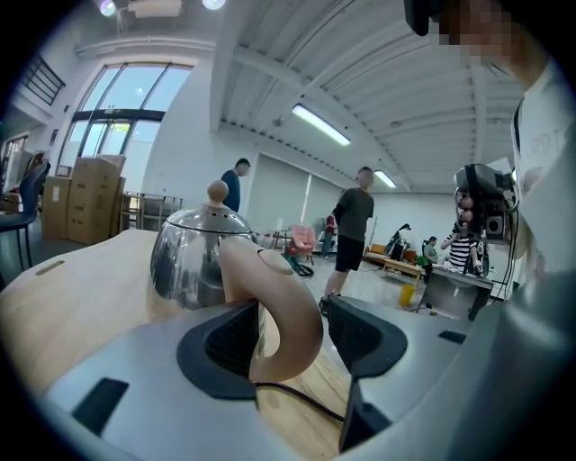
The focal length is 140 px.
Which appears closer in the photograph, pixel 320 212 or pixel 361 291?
pixel 361 291

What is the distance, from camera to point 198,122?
7.175 ft

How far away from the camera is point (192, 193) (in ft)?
8.232

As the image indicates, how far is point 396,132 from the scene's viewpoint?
1815 millimetres

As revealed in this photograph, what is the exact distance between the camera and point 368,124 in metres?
1.899

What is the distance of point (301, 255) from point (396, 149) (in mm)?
3293

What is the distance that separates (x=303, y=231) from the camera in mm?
3687

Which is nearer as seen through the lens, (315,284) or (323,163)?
(315,284)

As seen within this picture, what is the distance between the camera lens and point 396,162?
2.763m

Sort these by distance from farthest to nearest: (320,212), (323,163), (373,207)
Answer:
(320,212)
(323,163)
(373,207)

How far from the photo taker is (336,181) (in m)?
4.516

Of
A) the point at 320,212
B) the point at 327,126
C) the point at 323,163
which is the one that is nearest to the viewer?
the point at 327,126

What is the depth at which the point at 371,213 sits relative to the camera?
1617 mm

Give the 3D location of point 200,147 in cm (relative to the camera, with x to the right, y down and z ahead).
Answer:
(-199.5, -184.1, 237.8)

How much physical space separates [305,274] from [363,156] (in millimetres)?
3209

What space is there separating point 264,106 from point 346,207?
2368 millimetres

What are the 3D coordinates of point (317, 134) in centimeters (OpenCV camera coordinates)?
(57.8, -215.1, 263.5)

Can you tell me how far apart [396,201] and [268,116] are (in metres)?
4.854

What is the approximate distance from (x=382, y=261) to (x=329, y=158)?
3780 mm

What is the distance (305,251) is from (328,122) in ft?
8.914

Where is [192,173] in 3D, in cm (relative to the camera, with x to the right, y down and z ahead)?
(-213.7, -124.6, 242.6)

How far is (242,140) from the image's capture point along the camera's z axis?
9.243ft

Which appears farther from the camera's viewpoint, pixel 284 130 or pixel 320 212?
pixel 320 212
